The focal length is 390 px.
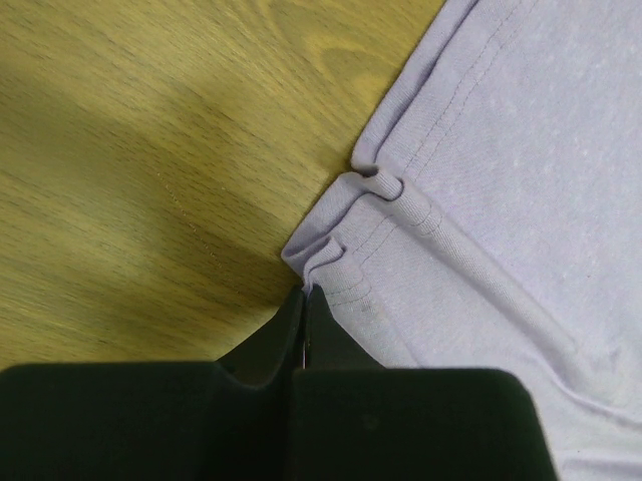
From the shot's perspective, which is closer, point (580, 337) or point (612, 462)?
point (580, 337)

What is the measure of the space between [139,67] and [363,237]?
95mm

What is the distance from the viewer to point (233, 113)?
0.424 ft

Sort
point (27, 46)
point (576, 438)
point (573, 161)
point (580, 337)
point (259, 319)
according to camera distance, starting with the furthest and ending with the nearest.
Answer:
1. point (576, 438)
2. point (580, 337)
3. point (573, 161)
4. point (259, 319)
5. point (27, 46)

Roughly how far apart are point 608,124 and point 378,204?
0.121m

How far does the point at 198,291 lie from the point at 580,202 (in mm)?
178

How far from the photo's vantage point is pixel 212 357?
5.87 inches

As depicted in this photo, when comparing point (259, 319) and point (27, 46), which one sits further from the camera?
point (259, 319)

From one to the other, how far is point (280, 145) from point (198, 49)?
39 millimetres

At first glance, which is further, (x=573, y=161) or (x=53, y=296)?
(x=573, y=161)

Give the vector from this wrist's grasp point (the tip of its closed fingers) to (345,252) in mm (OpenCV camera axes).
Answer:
(15, -16, 4)

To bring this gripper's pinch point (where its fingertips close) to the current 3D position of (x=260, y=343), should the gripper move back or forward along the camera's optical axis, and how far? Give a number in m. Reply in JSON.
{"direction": "back", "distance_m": 0.058}

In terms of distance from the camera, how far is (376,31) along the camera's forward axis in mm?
136

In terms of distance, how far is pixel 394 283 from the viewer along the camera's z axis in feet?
0.539

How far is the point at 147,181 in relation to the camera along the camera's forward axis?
126mm

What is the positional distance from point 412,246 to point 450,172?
0.033 meters

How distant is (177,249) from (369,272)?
7.4 centimetres

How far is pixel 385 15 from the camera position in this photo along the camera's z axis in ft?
0.446

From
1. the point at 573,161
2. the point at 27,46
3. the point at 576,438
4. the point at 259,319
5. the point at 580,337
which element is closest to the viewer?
the point at 27,46

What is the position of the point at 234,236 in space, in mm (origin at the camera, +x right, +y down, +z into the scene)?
(-32, -3, 140)

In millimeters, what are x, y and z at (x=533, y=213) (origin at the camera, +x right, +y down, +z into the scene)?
(96, -14, 178)

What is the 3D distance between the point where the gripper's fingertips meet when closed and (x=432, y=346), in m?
0.071

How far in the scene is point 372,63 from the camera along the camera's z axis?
0.456ft

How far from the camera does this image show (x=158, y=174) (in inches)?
5.00

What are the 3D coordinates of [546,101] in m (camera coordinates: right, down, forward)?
(0.095, -0.061, 0.165)

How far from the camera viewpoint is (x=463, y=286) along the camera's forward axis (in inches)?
6.93

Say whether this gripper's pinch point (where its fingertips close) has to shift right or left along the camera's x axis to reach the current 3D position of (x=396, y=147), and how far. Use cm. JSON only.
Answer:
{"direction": "right", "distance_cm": 3.4}
